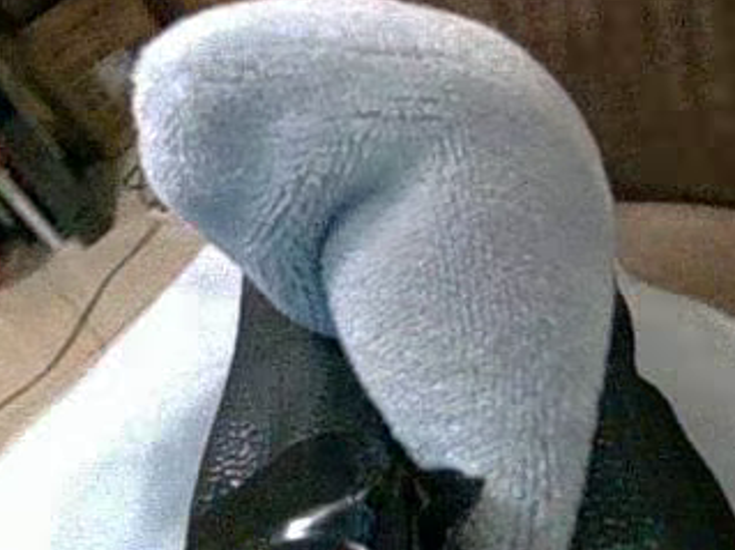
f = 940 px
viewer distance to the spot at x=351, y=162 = 6.2 cm
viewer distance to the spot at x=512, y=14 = 74.7 cm
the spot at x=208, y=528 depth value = 6.3 cm
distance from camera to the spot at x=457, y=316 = 6.1 cm
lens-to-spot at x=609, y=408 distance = 6.7 cm
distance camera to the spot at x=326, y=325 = 7.0 cm
